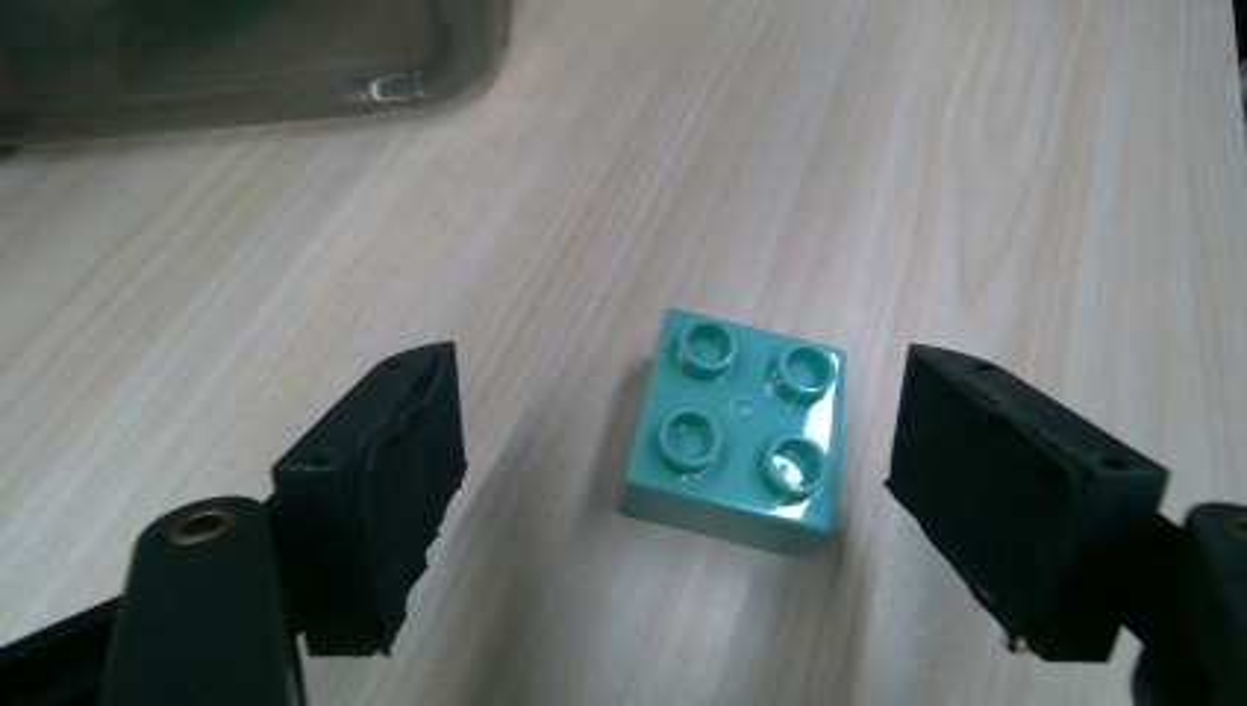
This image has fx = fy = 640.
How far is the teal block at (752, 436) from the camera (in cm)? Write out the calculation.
Real span: about 3.1 cm
Edge pixels: (643, 410), (838, 457)
Span in pixels = sqrt((838 - 643)^2 + (457 - 410)^2) = 201 px
Depth = focal length * real span / span in pixels = 640 * 3.1 / 201 = 9.9 cm
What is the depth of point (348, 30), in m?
0.162
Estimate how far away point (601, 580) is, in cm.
10.6
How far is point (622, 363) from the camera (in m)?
0.125
